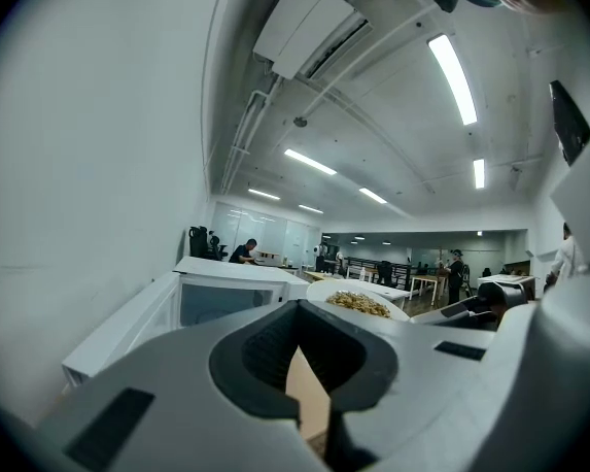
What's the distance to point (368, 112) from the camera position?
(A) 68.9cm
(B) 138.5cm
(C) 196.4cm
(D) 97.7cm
(C)
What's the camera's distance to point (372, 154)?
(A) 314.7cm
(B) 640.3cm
(A)
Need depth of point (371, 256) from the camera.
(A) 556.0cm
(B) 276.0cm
(A)
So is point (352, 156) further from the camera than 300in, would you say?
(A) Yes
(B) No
(B)
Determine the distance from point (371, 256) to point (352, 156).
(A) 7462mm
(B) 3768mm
(B)
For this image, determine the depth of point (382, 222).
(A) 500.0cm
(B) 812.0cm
(A)
